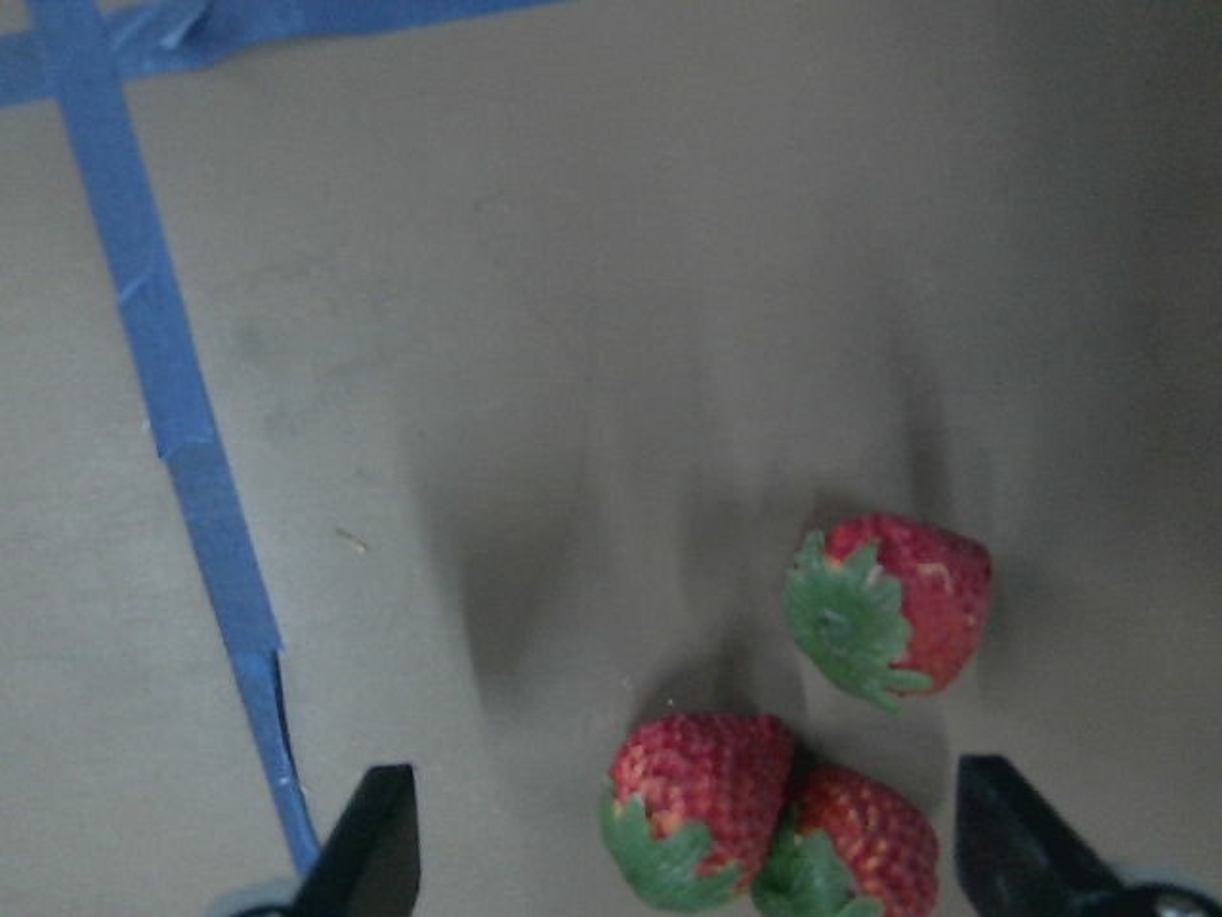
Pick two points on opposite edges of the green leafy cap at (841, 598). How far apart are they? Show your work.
Real size ≈ 2.9 cm
Opposite edges: (820, 532), (876, 704)
Apparent size = √((876 − 820)² + (704 − 532)²) = 181 px
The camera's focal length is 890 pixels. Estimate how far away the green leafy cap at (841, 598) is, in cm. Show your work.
Distance = focal length × real size / apparent size = 890 × 2.9 / 181 = 14.3 cm
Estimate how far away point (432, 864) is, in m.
0.176
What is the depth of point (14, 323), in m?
0.143
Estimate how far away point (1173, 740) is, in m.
0.181
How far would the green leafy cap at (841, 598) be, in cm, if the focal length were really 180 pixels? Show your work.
Distance = focal length × real size / apparent size = 180 × 2.9 / 181 = 2.9 cm
